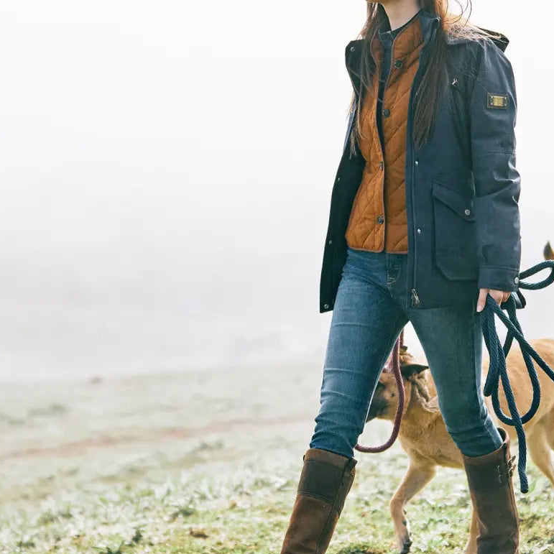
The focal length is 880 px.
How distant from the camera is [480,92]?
3.59 meters

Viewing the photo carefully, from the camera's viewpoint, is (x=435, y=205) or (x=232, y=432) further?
(x=232, y=432)

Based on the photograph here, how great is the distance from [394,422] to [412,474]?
784mm

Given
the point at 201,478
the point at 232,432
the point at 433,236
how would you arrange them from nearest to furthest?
1. the point at 433,236
2. the point at 201,478
3. the point at 232,432

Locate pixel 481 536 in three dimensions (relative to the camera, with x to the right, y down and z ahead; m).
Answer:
(0.94, 1.19, 4.05)

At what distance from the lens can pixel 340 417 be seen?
3647mm

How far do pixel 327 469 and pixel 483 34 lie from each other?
194 cm

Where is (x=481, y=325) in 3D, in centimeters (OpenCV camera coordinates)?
(87, 21, 376)

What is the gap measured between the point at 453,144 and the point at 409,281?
23.2 inches

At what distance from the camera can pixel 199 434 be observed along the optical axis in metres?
16.1

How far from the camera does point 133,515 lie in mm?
7522

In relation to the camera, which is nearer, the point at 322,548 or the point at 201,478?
the point at 322,548

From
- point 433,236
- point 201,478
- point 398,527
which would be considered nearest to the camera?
point 433,236

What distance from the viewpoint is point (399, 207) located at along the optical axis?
12.1 ft

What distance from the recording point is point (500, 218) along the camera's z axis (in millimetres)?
3515

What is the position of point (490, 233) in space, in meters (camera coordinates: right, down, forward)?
(0.85, -0.17, 3.52)

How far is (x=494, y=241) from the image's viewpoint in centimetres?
352

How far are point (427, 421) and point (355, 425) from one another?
1520mm

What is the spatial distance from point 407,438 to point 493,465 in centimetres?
120

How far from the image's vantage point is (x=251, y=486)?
8.08m

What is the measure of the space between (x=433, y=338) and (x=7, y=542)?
464 cm

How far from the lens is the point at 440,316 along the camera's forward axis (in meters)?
3.66

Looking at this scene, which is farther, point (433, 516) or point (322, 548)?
point (433, 516)
